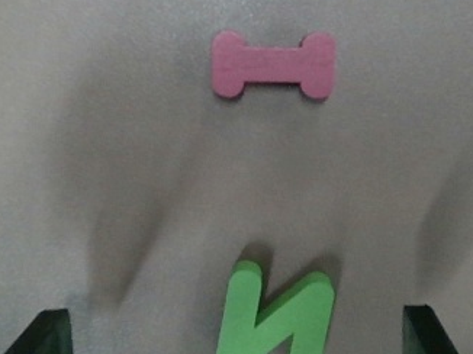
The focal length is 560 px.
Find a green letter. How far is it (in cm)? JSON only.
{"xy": [273, 324], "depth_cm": 15.8}
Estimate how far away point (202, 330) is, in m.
0.165
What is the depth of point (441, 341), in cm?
12.6
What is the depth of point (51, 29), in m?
0.152
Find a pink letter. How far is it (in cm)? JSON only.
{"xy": [273, 66], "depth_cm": 14.8}
